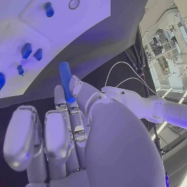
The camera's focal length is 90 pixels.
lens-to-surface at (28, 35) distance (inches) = 5.6
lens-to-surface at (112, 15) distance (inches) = 9.4
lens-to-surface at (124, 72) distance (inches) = 25.7
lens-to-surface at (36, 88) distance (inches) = 14.2
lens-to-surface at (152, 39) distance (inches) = 110.6
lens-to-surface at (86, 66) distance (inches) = 20.7
